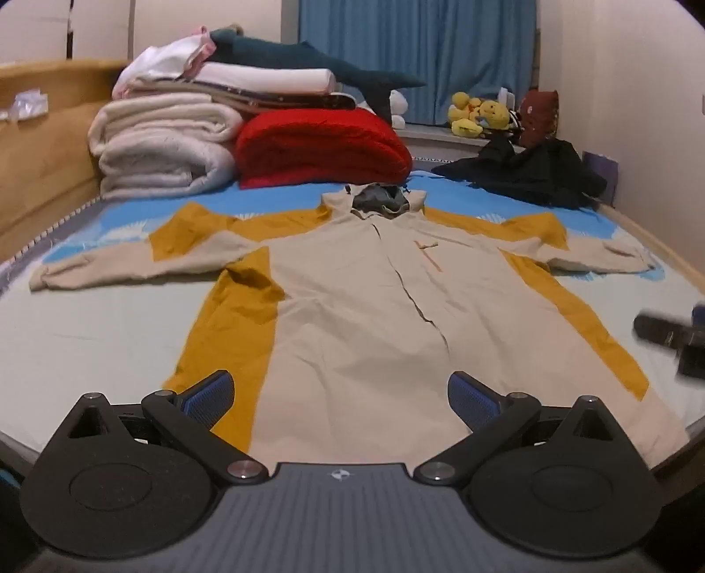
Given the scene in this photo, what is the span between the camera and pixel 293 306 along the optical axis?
1.275 ft

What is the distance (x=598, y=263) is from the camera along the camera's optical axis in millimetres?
447

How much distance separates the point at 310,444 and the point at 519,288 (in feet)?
1.06

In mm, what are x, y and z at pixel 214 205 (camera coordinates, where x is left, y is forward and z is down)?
(342, 787, -236)

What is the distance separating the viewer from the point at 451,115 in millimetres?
1369

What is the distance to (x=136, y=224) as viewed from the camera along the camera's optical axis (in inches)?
28.55

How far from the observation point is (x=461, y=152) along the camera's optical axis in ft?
3.83

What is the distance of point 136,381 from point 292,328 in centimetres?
20.0

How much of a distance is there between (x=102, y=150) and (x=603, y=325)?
1.45m

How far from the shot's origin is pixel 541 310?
35.0 cm

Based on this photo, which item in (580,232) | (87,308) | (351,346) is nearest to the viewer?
(351,346)

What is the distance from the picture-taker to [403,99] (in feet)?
4.37

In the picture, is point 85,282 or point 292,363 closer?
point 292,363

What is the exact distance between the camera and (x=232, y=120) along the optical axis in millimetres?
891

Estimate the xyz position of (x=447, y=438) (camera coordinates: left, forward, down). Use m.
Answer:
(-0.084, 0.241, 0.118)

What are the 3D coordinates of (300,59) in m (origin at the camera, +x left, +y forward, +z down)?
(0.155, 0.913, -0.820)

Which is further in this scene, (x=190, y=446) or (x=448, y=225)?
(x=448, y=225)

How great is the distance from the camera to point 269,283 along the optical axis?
415 mm

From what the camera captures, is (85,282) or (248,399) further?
(85,282)

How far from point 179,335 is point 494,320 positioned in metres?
0.38

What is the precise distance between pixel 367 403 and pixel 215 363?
15.8 cm

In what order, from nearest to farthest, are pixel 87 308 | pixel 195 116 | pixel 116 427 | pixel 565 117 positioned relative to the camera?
pixel 116 427 → pixel 87 308 → pixel 195 116 → pixel 565 117

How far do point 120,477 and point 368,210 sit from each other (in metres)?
0.61
